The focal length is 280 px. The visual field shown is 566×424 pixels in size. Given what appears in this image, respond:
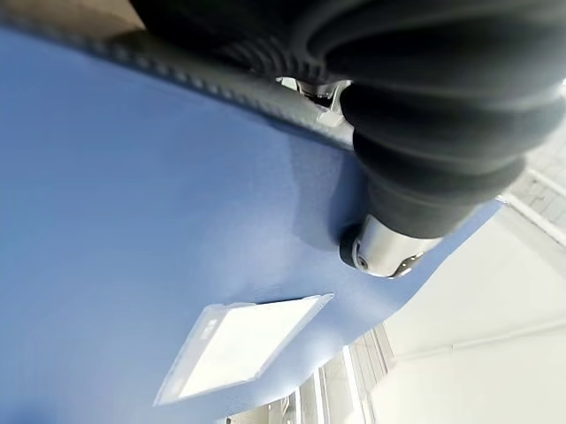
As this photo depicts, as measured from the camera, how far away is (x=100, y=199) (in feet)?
0.215

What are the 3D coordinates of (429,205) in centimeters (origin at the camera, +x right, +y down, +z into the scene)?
(3.1, -0.5, 6.3)

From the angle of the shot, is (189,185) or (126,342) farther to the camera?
(126,342)

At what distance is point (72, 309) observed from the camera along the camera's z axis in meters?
0.085

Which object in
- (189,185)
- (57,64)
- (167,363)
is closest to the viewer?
(57,64)

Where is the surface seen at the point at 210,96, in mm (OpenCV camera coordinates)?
(-18, -29, 60)

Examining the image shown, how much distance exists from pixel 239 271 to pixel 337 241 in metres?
0.040

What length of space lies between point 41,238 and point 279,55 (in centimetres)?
7.2

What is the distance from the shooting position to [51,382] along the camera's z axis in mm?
107

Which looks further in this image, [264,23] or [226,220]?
[226,220]

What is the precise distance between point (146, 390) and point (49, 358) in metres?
0.058

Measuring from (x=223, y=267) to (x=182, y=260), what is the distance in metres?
0.014

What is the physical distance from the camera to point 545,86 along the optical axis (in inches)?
1.59

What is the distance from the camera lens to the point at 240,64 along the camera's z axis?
0.239 feet

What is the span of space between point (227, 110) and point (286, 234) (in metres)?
0.046

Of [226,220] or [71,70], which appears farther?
[226,220]

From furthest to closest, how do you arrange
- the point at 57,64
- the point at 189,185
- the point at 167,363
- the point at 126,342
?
the point at 167,363, the point at 126,342, the point at 189,185, the point at 57,64

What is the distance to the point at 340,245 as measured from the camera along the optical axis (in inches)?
4.42

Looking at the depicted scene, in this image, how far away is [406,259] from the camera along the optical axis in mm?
85

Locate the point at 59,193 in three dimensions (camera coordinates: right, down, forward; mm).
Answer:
(-51, -7, 61)

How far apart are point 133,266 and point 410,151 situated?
0.081m

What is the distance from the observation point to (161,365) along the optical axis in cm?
12.7

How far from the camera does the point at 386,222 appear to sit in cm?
7.6
